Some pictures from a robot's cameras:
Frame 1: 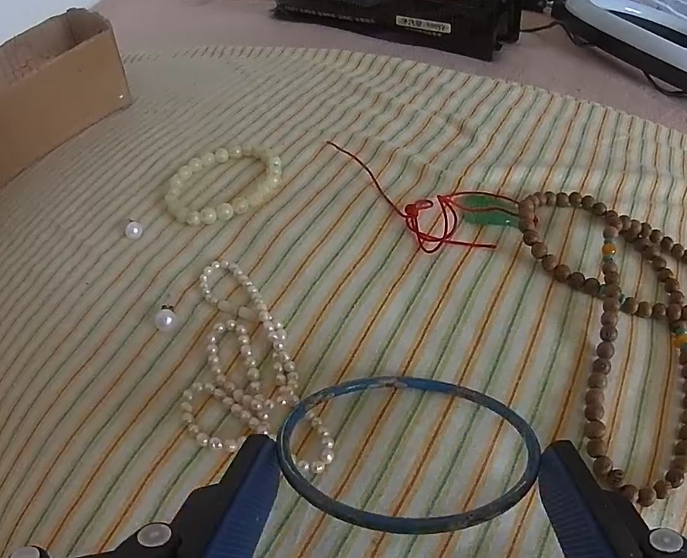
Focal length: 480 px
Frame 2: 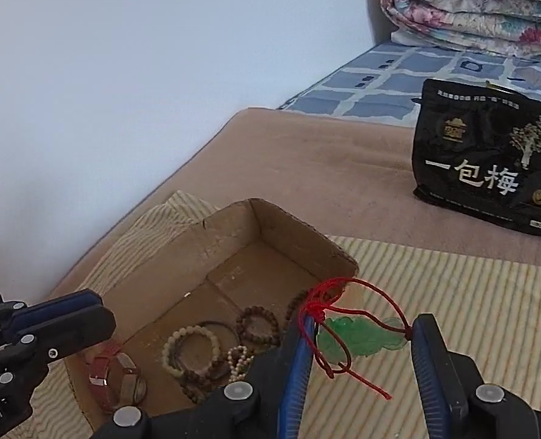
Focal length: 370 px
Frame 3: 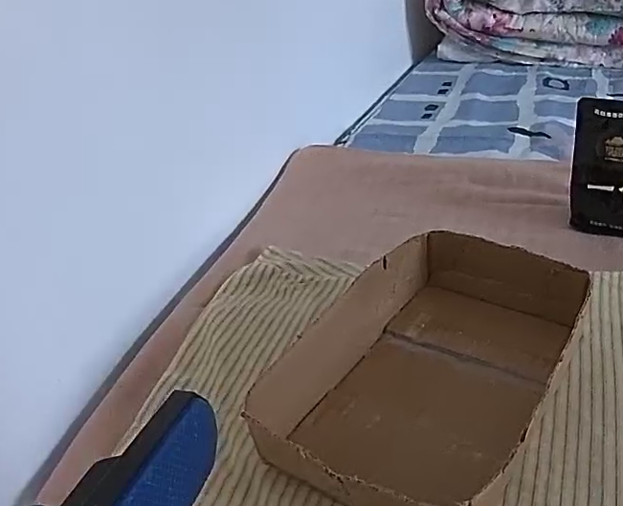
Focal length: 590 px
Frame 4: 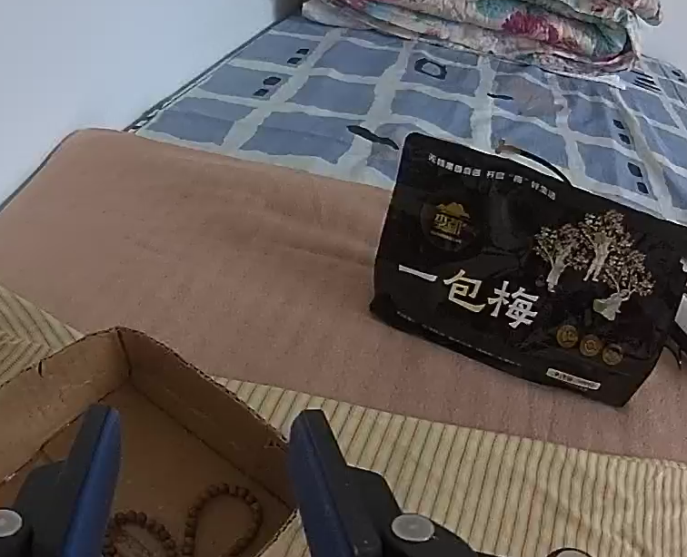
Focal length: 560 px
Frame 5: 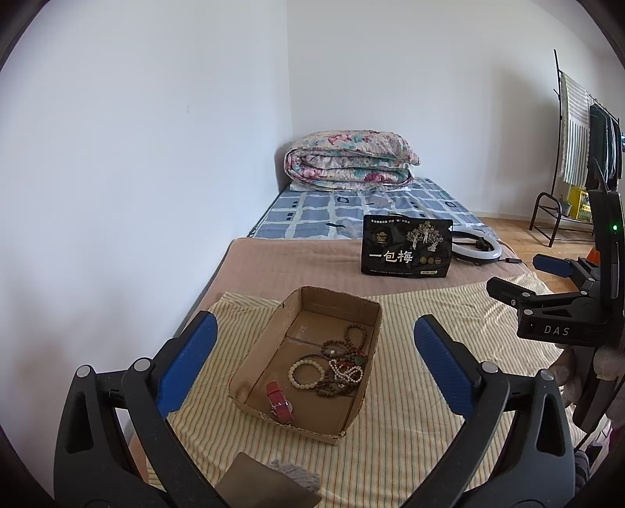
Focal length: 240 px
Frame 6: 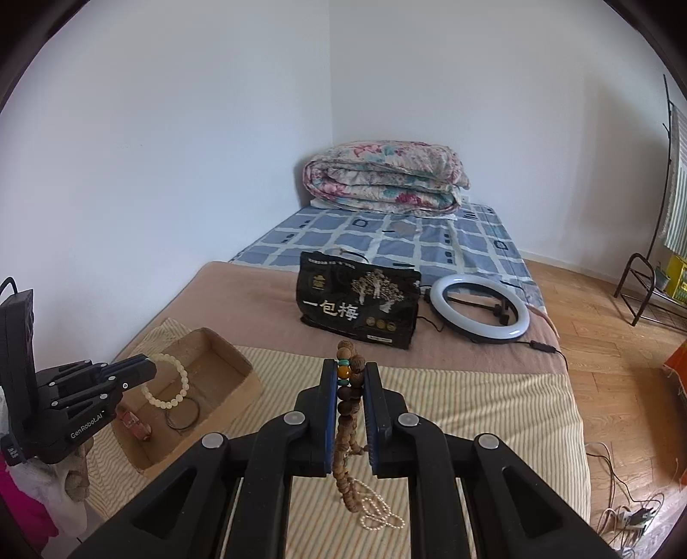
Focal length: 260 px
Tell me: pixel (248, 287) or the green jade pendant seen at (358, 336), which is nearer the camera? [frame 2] The green jade pendant seen at (358, 336)
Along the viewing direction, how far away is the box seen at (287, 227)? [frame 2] Around 14.8 inches
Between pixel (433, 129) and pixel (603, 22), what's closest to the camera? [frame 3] Pixel (433, 129)
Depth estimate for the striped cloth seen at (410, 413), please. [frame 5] Around 10.9 inches
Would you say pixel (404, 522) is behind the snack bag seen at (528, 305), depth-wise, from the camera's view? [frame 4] No
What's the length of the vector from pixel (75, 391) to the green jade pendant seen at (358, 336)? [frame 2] Around 10.6 inches
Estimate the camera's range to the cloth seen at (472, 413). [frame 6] Around 14.0 inches
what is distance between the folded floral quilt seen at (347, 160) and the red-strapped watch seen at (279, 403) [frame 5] Around 47.1 inches
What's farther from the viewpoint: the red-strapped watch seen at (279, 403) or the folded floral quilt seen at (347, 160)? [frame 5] The folded floral quilt
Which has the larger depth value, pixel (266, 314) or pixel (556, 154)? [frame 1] Pixel (556, 154)
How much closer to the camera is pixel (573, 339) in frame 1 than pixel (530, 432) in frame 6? 5.9 inches
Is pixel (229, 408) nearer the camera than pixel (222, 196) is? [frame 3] Yes
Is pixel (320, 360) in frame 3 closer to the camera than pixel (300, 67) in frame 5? Yes
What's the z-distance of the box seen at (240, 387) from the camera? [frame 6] Around 13.8 inches
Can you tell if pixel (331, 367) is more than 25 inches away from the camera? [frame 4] No
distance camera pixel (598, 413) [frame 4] Around 16.1 inches
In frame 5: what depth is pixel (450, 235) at Around 21.1 inches
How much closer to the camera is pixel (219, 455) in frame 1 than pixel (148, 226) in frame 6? 14.3 inches
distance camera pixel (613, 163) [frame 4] Around 30.1 inches
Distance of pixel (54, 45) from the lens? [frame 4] Around 20.5 inches
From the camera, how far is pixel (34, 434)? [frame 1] Around 6.0 inches
